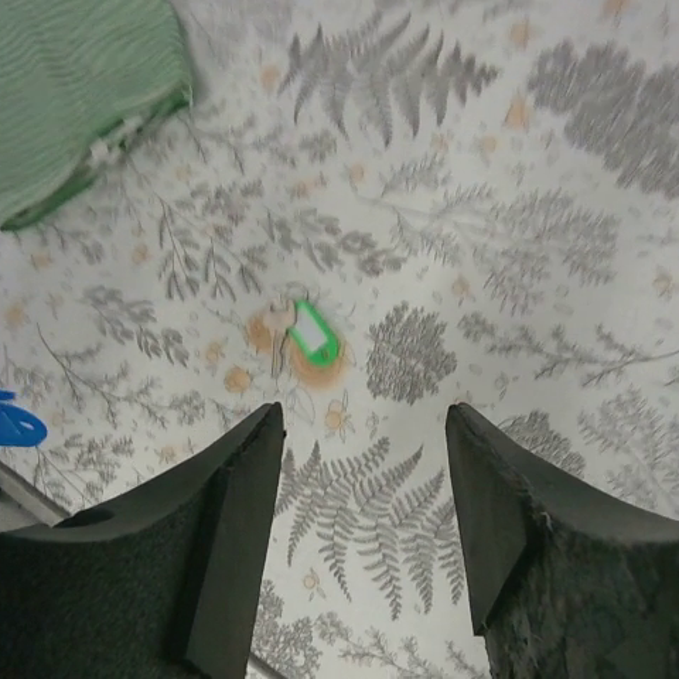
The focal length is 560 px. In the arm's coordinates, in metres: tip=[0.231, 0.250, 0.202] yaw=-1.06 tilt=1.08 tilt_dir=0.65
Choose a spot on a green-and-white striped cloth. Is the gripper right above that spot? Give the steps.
Green-and-white striped cloth: at (72, 78)
Going straight down, the gripper lands at: (450, 434)
Offset right in the image ≈ -0.286 m
Offset up in the image ≈ 0.279 m
Image right, in the arm's axes = (cos(yaw), sin(yaw)) = (cos(-1.06), sin(-1.06)) = (0.489, -0.872)
Image up, in the arm's axes = (-sin(yaw), cos(yaw)) = (0.872, 0.489)
Move = offset right × image right + offset up × image up = -0.286 × (0.489, -0.872) + 0.279 × (0.872, 0.489) = (0.103, 0.386) m
Goal = tip + move = (0.231, 0.250) + (0.103, 0.386) = (0.334, 0.636) m
Length of the move = √(0.103² + 0.386²) = 0.400 m
Lined up (within 0.02 m)? 0.400 ≥ 0.02, so no
